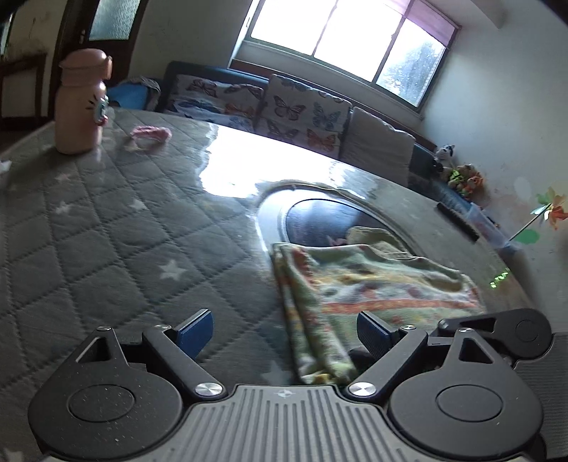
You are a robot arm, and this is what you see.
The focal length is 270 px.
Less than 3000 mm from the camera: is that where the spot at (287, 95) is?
yes
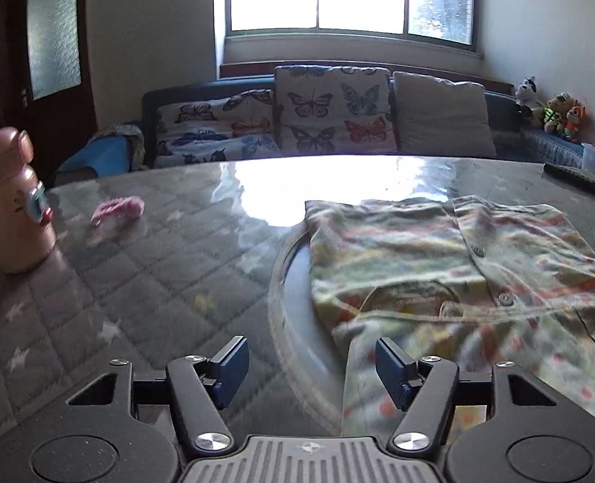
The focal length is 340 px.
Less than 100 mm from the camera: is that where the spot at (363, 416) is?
no
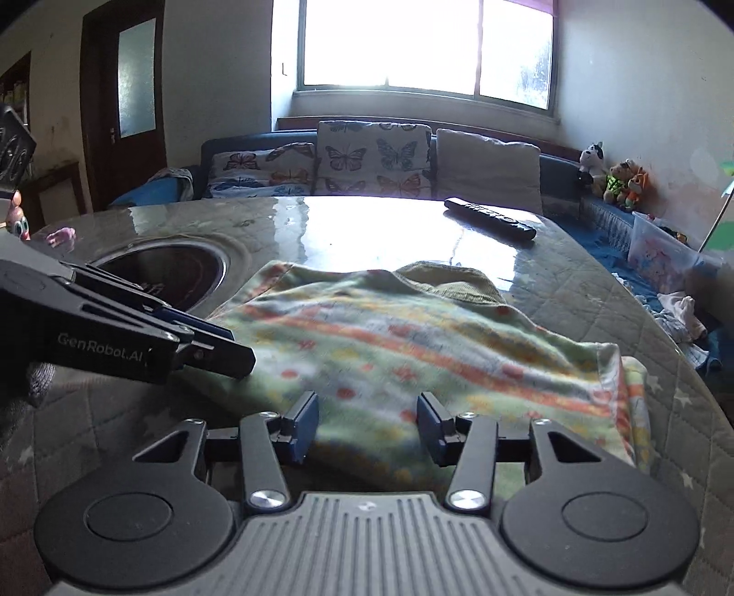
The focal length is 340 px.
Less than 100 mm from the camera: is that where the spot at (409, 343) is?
no
